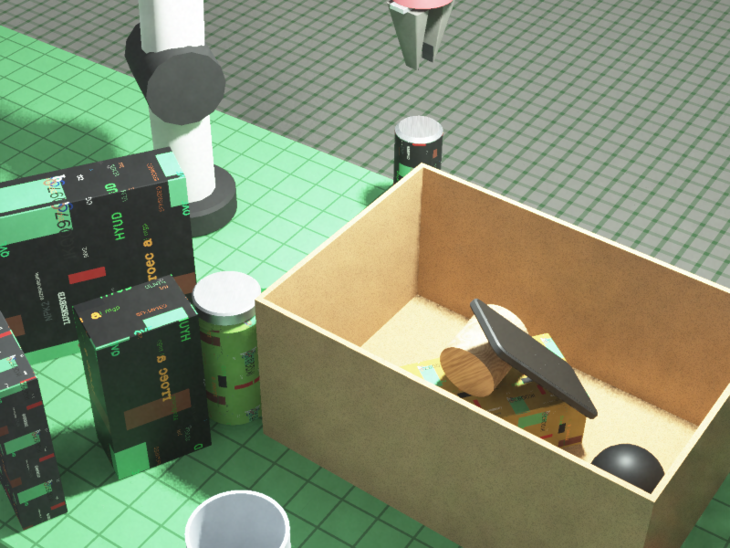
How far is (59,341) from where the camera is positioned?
1234mm

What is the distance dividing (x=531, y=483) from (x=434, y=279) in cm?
37.2

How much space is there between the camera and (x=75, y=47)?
10.302 ft

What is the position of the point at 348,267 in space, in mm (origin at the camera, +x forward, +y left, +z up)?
(1169, 16, 7)

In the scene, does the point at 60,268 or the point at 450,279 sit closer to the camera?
the point at 60,268

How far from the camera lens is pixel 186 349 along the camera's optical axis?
42.05 inches

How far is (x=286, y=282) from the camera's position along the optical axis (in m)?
1.084

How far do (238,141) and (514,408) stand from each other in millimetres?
614

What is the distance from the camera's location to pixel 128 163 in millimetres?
1189

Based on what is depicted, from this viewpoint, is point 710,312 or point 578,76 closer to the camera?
point 710,312

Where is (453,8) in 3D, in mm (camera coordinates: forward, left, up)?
(3318, -242, 721)

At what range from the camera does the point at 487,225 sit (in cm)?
120.6

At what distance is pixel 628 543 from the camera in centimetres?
93.2

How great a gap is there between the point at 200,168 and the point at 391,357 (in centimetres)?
32.1

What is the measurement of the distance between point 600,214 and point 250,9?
1.224 meters

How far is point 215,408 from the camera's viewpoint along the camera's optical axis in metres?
1.160

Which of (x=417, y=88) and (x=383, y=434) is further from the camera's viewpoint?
(x=417, y=88)
